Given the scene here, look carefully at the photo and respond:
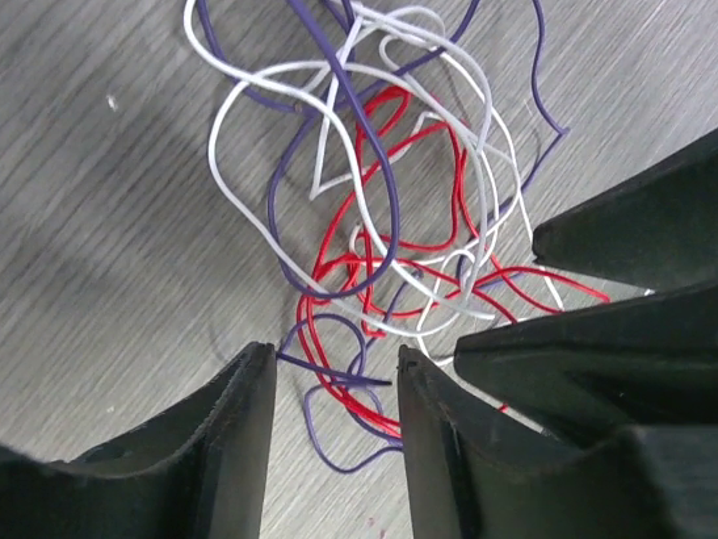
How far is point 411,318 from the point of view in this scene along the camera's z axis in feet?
0.72

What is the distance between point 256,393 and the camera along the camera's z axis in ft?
0.34

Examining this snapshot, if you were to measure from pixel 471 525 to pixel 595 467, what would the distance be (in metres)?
0.03

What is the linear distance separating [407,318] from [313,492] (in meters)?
0.09

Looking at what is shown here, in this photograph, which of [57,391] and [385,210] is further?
[385,210]

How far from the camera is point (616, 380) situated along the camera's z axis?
0.10m

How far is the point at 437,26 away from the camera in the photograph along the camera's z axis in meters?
0.18

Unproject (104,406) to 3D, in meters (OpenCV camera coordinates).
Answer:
(-0.079, 0.042, 0.155)

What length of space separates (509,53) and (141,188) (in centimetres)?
14.6

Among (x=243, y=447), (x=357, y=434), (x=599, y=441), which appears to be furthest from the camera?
(x=357, y=434)

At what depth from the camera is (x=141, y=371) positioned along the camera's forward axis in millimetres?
159

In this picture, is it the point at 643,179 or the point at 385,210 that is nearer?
the point at 643,179

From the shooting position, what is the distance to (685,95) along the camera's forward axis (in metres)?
0.28

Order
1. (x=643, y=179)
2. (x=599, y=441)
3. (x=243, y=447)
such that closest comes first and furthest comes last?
(x=243, y=447), (x=599, y=441), (x=643, y=179)

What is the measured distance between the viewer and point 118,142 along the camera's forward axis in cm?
13.6

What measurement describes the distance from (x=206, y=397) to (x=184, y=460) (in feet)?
0.11

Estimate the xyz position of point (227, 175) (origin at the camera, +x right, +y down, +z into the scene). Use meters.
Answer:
(-0.040, -0.028, 0.155)

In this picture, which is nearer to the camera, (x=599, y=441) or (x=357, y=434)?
(x=599, y=441)

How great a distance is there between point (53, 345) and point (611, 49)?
0.820ft

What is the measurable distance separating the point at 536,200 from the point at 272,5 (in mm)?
147

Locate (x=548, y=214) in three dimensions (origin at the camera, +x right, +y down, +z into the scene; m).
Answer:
(0.090, -0.026, 0.248)

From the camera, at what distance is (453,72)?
19.0cm

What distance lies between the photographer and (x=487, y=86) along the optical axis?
18.7 cm
